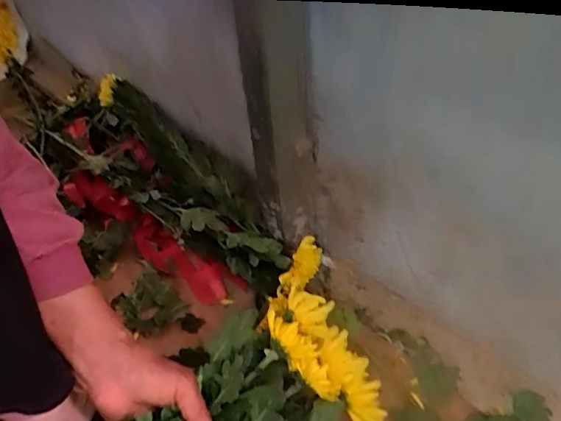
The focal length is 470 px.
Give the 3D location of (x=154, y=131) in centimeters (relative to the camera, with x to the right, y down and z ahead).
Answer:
(-20.4, -12.8, 75.3)

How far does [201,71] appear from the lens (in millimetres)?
687

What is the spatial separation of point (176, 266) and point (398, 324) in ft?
1.008

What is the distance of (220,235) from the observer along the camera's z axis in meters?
0.608

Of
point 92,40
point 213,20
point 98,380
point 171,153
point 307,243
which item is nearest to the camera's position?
point 98,380

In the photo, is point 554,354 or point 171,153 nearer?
point 554,354

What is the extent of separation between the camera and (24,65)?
3.546 feet

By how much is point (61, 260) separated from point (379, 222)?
35.1 centimetres

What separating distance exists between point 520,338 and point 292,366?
10.09 inches

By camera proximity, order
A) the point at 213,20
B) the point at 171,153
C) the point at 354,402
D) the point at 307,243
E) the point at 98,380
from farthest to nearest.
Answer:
the point at 171,153, the point at 213,20, the point at 307,243, the point at 354,402, the point at 98,380

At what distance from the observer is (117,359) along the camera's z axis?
0.400 meters

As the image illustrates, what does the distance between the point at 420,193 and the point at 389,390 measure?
0.222 metres

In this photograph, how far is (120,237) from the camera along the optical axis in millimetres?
670

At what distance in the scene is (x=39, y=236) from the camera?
0.377 meters

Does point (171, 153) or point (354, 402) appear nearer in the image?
point (354, 402)

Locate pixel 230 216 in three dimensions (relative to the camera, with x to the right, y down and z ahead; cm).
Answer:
(-7.0, 0.8, 65.6)

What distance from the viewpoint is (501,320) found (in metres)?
0.512

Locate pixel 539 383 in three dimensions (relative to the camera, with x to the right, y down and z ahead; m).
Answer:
(0.280, 0.188, 0.506)

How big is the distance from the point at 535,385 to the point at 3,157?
56.8cm

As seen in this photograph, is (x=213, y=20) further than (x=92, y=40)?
No

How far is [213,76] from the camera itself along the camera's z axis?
671 mm

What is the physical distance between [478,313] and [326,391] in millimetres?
207

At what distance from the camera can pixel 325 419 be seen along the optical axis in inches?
16.26
